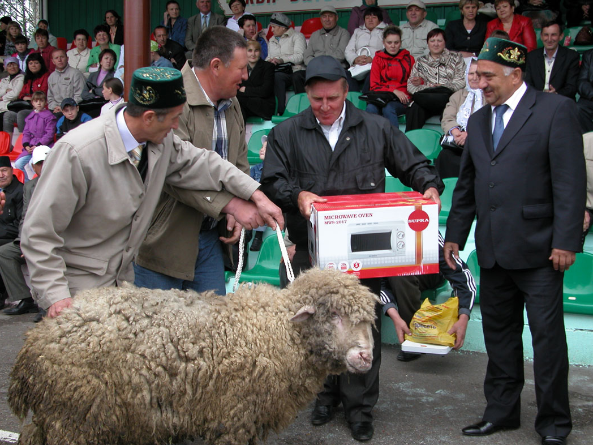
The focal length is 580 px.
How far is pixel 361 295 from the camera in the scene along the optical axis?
281 cm

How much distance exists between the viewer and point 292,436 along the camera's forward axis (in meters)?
3.76

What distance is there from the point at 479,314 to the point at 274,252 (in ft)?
7.78

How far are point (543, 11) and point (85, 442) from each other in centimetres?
971

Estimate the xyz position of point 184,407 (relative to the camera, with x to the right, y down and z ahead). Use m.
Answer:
(-0.51, 0.84, 2.63)

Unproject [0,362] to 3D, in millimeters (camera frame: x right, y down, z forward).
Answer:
(-2696, 1277, 5286)

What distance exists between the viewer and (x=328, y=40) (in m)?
10.5

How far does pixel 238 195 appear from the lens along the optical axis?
319 centimetres

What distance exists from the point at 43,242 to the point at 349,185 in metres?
1.93

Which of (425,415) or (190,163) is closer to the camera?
(190,163)

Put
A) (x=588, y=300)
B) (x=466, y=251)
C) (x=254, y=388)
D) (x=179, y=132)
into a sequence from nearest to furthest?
(x=254, y=388), (x=179, y=132), (x=588, y=300), (x=466, y=251)

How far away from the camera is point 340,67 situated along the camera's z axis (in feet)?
12.2

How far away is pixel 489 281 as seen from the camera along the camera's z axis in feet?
12.6

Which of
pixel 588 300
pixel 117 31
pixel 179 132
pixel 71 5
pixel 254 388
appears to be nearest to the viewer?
pixel 254 388

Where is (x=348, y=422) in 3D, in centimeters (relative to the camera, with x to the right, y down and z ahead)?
(35, 132, 383)

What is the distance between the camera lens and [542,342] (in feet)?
11.6

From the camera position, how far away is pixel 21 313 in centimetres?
729

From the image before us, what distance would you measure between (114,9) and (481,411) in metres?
15.3

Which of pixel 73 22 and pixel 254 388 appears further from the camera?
pixel 73 22

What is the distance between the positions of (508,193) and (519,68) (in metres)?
0.80

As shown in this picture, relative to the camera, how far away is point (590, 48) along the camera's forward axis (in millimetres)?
8741

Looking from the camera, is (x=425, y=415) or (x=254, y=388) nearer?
(x=254, y=388)

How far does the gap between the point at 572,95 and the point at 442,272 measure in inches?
172
